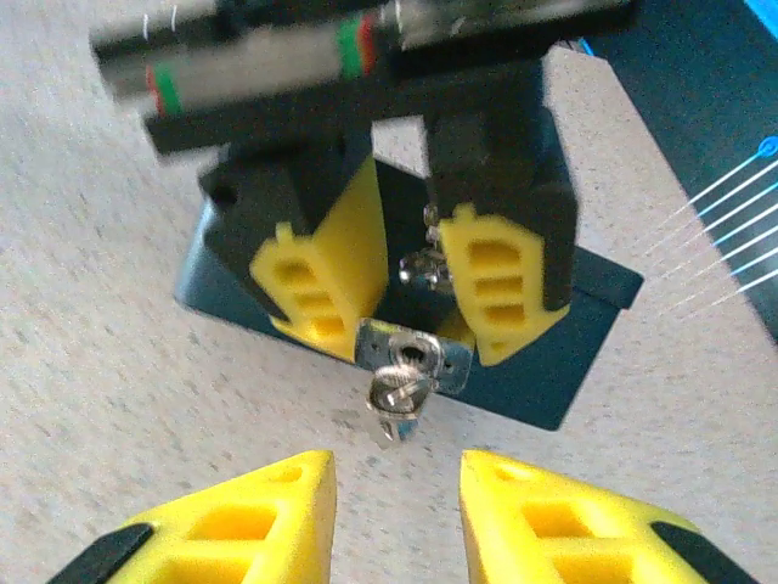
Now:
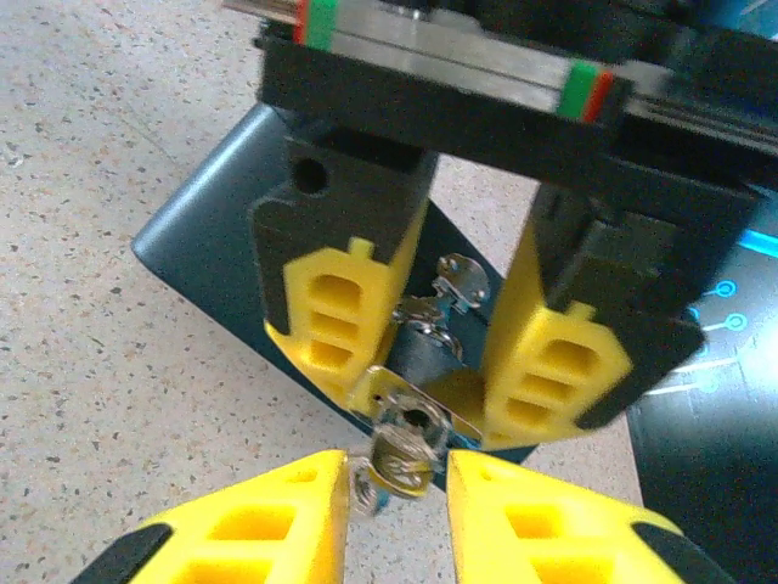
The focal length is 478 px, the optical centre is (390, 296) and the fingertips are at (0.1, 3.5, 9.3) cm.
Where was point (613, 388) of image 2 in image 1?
[544, 265]
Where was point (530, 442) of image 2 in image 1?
[529, 339]
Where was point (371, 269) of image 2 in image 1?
[300, 243]
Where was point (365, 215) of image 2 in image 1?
[273, 206]
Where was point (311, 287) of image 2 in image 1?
[279, 278]
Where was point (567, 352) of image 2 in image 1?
[489, 249]
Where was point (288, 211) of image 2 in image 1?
[224, 227]
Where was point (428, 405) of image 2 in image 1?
[415, 338]
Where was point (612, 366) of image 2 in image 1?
[529, 246]
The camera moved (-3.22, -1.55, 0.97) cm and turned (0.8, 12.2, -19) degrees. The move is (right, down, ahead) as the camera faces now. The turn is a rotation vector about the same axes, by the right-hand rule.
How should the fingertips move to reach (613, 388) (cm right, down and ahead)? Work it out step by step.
Same point in image 1: (544, 265)
Lens distortion: small
With the camera's turn undone = (544, 265) rotated by (-0.8, -12.2, 19) degrees = (440, 306)
Disparity in x = 440 − 613 = -173 px
Pixels from centre = 440 − 390 = 50 px
Depth = (focal length × move right − pixels from centre × move ahead) / disparity = (478 × (-3.22) − 50 × 0.97) / (-173) = (-1539.16 − 48.5) / (-173) = -1587.66 / (-173) = 9.2 cm
Right of the camera = (x − centre x) × depth / focal length = (613 − 390) × 9.2 / 478 = 4.3 cm
Down from the camera = (y − centre y) × depth / focal length = (388 − 296) × 9.2 / 478 = 1.8 cm
Offset = (right, down, depth) − fingertips = (4.3, 1.8, 9.2) − (0.1, 3.5, 9.3) = (4.2, -1.7, -0.1) cm
Would closing now pinch that exact spot? maybe
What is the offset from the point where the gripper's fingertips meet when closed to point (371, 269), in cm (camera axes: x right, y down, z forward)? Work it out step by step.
Same point in image 1: (300, 243)
Lens distortion: small
With the camera's turn undone = (300, 243) rotated by (-0.8, -12.2, 19) degrees = (214, 201)
Disparity in x = 214 − 371 = -157 px
Pixels from centre = 214 − 390 = -176 px
Depth = (focal length × move right − pixels from centre × move ahead) / disparity = (478 × (-3.22) − (-176) × 0.97) / (-157) = (-1539.16 − (-170.72)) / (-157) = -1368.44 / (-157) = 8.7 cm
Right of the camera = (x − centre x) × depth / focal length = (371 − 390) × 8.7 / 478 = -0.3 cm
Down from the camera = (y − centre y) × depth / focal length = (269 − 296) × 8.7 / 478 = -0.5 cm
Offset = (right, down, depth) − fingertips = (-0.3, -0.5, 8.7) − (0.1, 3.5, 9.3) = (-0.4, -4.0, -0.6) cm
Would closing now pinch that exact spot? no
